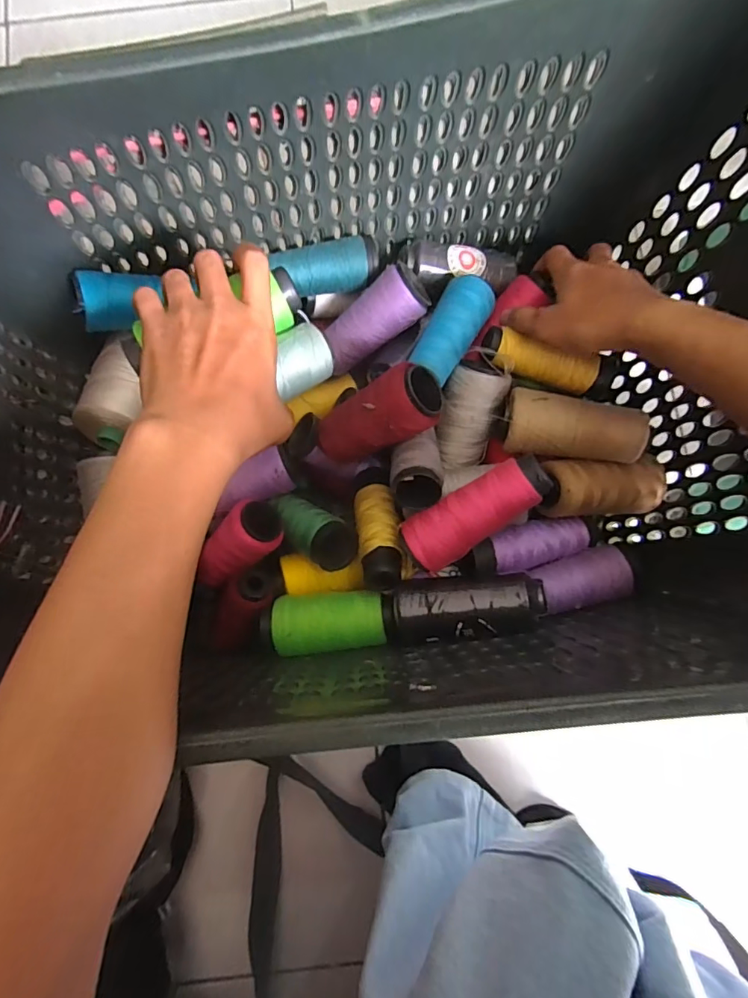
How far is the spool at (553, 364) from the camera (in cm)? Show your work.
Endpoints: (481, 344), (609, 382)
Physical size ≈ 11.7 cm
Size in the image = √((609 - 481)² + (382 - 344)²) = 134 px
Focal length ≈ 490 px
Distance = focal length · physical size / size in the image = 490 · 11.7 / 134 = 42.8 cm
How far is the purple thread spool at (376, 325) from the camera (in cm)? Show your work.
Endpoints: (332, 373), (421, 285)
Physical size ≈ 11.3 cm
Size in the image = √((421 - 332)² + (373 - 285)²) = 125 px
Distance = focal length · physical size / size in the image = 490 · 11.3 / 125 = 44.3 cm
